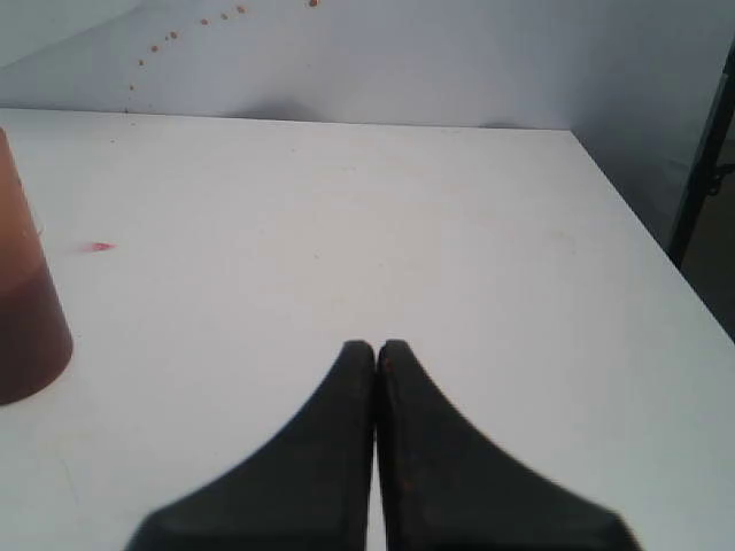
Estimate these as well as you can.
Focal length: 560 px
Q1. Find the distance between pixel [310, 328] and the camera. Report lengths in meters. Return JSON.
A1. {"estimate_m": 0.40}

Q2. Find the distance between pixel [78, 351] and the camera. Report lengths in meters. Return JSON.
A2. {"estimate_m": 0.37}

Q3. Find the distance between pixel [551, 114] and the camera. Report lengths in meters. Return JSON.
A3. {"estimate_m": 0.72}

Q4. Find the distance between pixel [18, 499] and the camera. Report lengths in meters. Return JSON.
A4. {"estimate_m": 0.28}

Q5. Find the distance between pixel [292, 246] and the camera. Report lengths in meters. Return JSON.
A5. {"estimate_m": 0.48}

